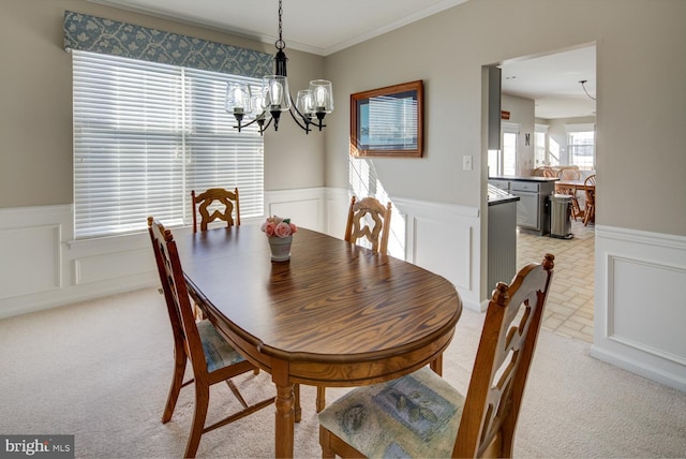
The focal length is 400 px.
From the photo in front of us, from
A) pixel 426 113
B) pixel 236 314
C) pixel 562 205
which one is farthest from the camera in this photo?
pixel 562 205

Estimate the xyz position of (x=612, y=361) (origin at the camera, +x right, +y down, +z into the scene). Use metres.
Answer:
(1.67, 0.82, 2.47)

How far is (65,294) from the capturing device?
3.34 meters

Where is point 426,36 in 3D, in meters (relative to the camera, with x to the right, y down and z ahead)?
(0.72, -1.67, 3.46)

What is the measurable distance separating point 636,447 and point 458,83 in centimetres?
263

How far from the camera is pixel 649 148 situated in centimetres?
224

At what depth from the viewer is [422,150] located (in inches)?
141

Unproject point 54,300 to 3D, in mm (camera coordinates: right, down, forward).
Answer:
(-2374, 586, 3281)

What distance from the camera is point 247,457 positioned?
170 cm

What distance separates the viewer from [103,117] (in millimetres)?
3369

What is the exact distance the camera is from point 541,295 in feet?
3.56

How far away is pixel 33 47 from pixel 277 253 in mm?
2678

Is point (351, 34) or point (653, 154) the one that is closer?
point (653, 154)

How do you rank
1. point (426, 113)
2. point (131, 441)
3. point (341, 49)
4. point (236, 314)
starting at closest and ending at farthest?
point (236, 314) → point (131, 441) → point (426, 113) → point (341, 49)

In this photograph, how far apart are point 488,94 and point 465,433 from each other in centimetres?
279

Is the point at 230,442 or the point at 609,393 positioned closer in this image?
the point at 230,442

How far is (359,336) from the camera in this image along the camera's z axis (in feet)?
4.03

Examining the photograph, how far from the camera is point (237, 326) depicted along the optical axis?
1307mm

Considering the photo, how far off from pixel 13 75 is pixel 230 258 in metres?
2.40

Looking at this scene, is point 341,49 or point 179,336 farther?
point 341,49

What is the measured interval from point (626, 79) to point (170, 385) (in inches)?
119

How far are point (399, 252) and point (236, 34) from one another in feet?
8.95

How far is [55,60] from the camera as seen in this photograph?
3.11 meters
